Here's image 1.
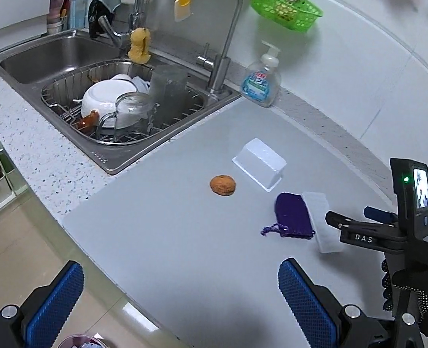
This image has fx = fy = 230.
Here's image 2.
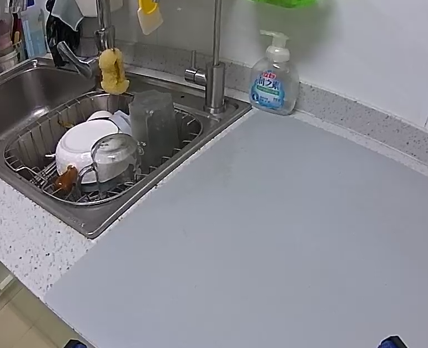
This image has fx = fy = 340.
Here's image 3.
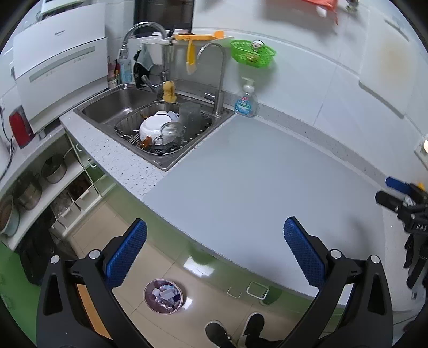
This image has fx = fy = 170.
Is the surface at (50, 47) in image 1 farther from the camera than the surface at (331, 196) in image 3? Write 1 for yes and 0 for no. 1
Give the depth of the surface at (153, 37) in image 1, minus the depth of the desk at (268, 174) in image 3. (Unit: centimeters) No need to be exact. 23 centimeters
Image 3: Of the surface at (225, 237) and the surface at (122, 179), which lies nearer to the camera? the surface at (225, 237)
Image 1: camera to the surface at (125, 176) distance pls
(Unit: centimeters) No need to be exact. 30 centimeters
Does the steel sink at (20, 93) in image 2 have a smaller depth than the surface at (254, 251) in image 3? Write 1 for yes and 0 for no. 0
